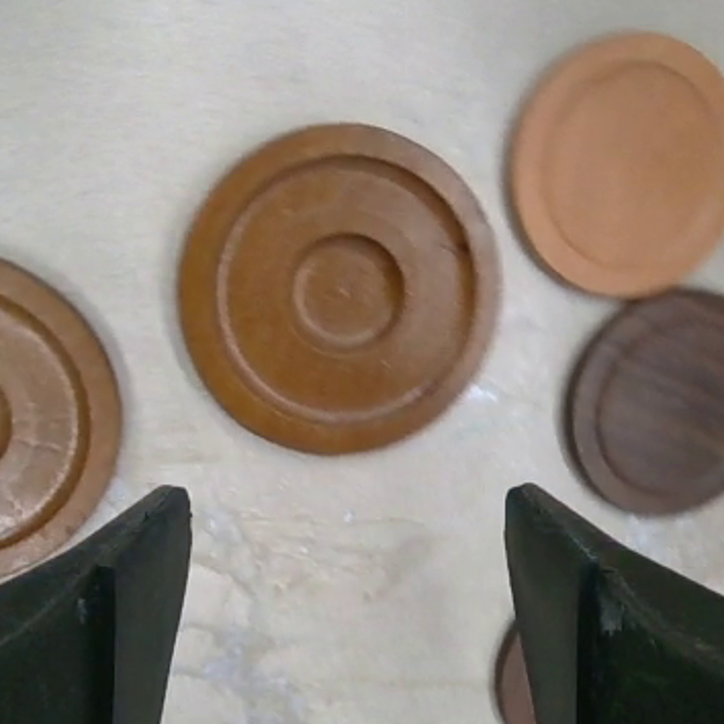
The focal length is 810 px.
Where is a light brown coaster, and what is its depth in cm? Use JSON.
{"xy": [626, 162], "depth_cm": 28.0}
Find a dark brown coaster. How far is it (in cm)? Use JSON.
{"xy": [671, 401], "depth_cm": 30.7}
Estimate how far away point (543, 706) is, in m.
0.123
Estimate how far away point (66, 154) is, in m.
0.250
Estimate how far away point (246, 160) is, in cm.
25.1
